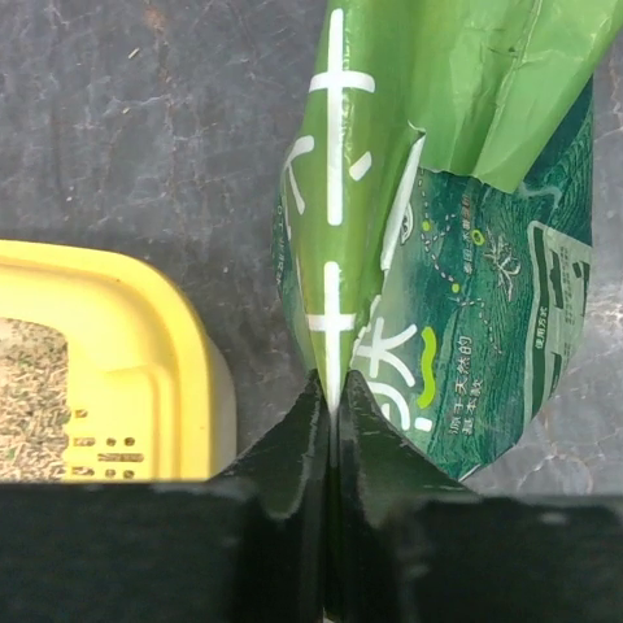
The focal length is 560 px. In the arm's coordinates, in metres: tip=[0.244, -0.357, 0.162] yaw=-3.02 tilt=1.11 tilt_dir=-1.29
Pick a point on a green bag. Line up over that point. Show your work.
Green bag: at (432, 223)
Spot straight below the gripper: (427, 404)
Error right in the image ≈ 0.026 m
Error up in the image ≈ 0.046 m
Image right, in the arm's axes = (cos(yaw), sin(yaw)) = (cos(-3.02), sin(-3.02)) = (-0.993, -0.121)
Image up, in the arm's axes = (-sin(yaw), cos(yaw)) = (0.121, -0.993)
Move = error right × image right + error up × image up = 0.026 × (-0.993, -0.121) + 0.046 × (0.121, -0.993) = (-0.020, -0.049) m
New position = tip + move = (0.244, -0.357) + (-0.020, -0.049) = (0.224, -0.406) m
Length of the move = √((-0.020)² + (-0.049)²) = 0.053 m
Lined up to begin with (within 0.02 m)? 0.053 ≥ 0.02, so no
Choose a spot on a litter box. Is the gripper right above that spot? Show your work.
Litter box: at (0, 360)
Spot straight below the gripper: (427, 404)
Error right in the image ≈ -0.274 m
Error up in the image ≈ 0.031 m
Image right, in the arm's axes = (cos(yaw), sin(yaw)) = (cos(-3.02), sin(-3.02)) = (-0.993, -0.121)
Image up, in the arm's axes = (-sin(yaw), cos(yaw)) = (0.121, -0.993)
Move = error right × image right + error up × image up = -0.274 × (-0.993, -0.121) + 0.031 × (0.121, -0.993) = (0.276, 0.002) m
New position = tip + move = (0.244, -0.357) + (0.276, 0.002) = (0.520, -0.355) m
Length of the move = √(0.276² + 0.002²) = 0.276 m
Lined up (within 0.02 m)? 0.276 ≥ 0.02, so no
